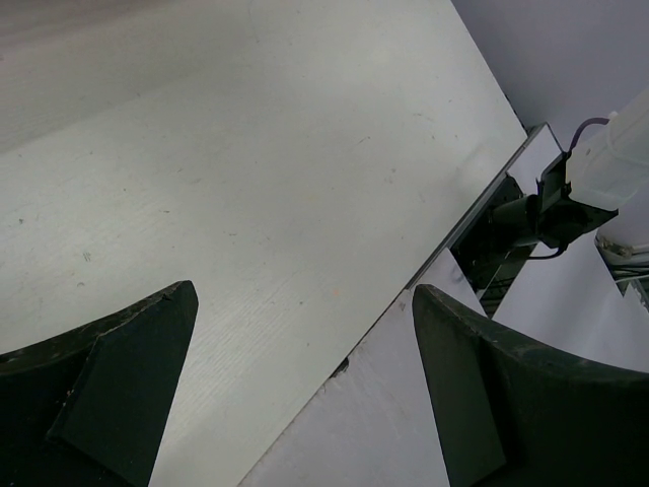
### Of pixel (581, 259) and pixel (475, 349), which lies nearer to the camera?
pixel (475, 349)

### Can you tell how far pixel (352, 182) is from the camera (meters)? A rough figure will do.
0.43 meters

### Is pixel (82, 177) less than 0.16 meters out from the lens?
no

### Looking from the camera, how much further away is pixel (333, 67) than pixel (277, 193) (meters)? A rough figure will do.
0.07 meters

